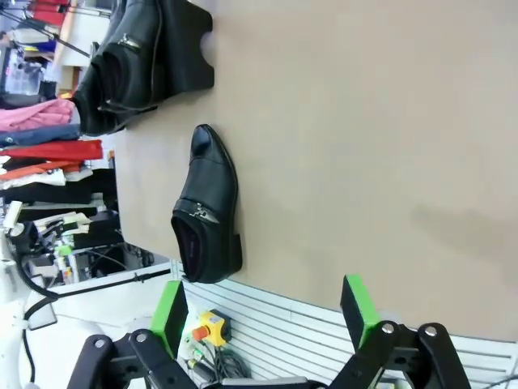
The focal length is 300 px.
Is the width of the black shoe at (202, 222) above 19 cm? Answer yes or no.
No
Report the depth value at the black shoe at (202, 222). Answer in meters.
0.454
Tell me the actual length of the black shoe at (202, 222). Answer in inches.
10.7
